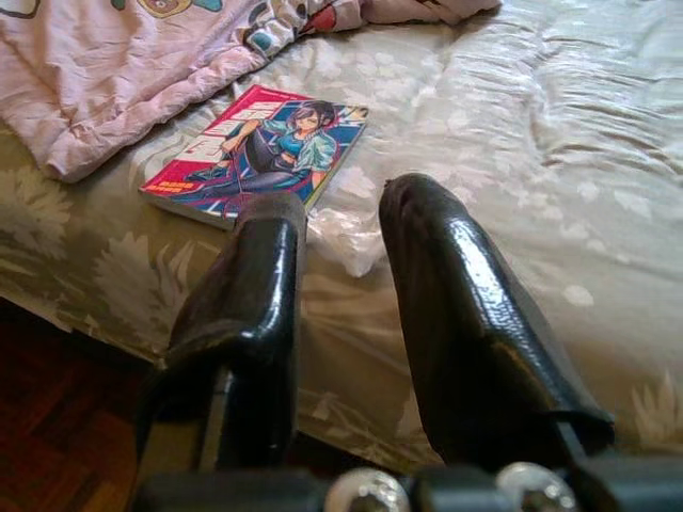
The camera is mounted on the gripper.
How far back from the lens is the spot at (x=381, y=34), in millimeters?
approximately 635mm
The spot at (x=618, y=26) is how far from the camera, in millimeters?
approximately 707mm
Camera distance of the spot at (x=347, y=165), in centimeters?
approximately 42.7cm
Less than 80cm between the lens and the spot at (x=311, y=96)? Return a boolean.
true
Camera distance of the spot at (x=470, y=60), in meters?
approximately 0.603m
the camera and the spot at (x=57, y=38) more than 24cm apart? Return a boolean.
true
